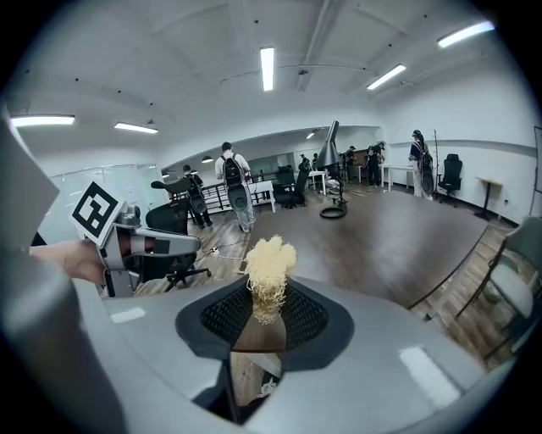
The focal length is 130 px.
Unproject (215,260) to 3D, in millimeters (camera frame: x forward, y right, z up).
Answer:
(1679, -769, -669)

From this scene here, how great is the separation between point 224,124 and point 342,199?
378.0cm

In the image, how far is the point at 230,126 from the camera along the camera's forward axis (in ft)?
10.187

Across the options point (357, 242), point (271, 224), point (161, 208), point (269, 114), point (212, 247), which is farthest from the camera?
point (269, 114)

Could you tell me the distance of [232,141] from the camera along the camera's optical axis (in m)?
3.296

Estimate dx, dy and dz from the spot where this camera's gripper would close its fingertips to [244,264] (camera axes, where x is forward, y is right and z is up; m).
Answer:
(0.309, -0.080, -0.122)

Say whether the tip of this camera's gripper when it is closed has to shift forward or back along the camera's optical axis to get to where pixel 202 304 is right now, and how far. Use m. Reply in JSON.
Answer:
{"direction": "back", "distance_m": 0.048}

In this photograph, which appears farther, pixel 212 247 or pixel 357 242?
pixel 212 247

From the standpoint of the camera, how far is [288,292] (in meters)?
0.096

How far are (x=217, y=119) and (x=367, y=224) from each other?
414.2 centimetres

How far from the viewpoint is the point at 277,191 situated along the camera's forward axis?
3.158m

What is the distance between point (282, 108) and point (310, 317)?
415.1cm

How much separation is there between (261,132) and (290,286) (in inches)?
153.73

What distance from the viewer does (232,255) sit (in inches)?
68.57

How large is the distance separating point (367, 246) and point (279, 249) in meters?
0.407

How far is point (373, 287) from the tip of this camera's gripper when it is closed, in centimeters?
29.9

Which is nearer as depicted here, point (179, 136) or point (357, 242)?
point (357, 242)

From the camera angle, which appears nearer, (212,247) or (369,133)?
(212,247)

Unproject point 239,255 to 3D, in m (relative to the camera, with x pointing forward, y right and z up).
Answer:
(1.711, -0.425, -0.585)

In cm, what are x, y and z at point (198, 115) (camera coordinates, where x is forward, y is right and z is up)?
(287.0, -204.6, 282.0)

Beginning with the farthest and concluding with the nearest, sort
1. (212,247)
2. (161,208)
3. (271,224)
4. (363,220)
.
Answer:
(212,247), (161,208), (271,224), (363,220)

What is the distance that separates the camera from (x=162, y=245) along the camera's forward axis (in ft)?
0.469

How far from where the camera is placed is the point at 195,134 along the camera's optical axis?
3121 millimetres

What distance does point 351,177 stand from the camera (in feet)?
14.561

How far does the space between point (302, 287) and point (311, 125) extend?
164.17 inches

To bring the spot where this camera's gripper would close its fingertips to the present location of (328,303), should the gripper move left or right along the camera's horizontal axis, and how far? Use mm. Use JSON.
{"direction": "right", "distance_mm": 40}

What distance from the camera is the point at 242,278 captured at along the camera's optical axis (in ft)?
0.322
